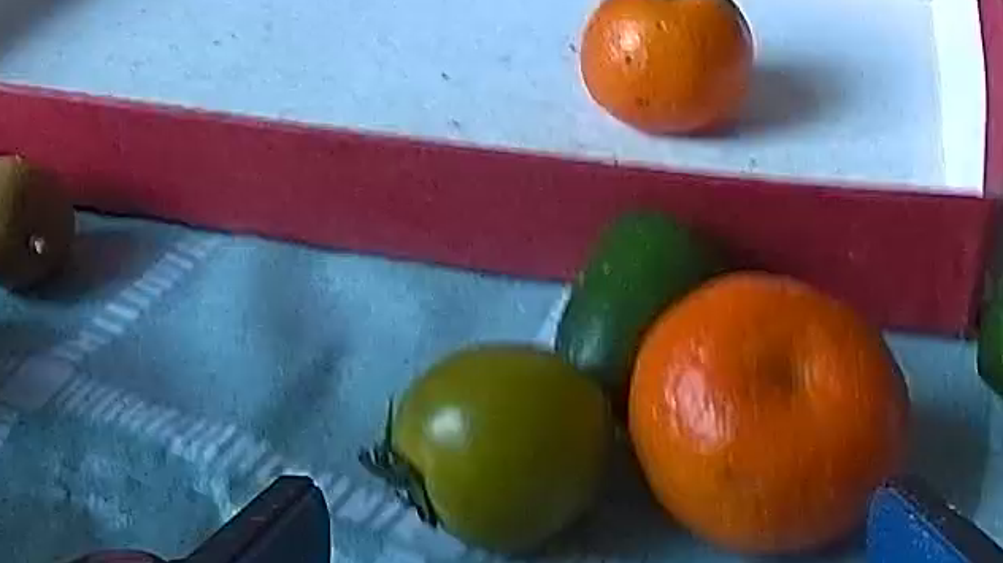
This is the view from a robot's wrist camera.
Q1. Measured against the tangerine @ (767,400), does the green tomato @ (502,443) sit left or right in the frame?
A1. left

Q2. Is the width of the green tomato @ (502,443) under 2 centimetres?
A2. nope

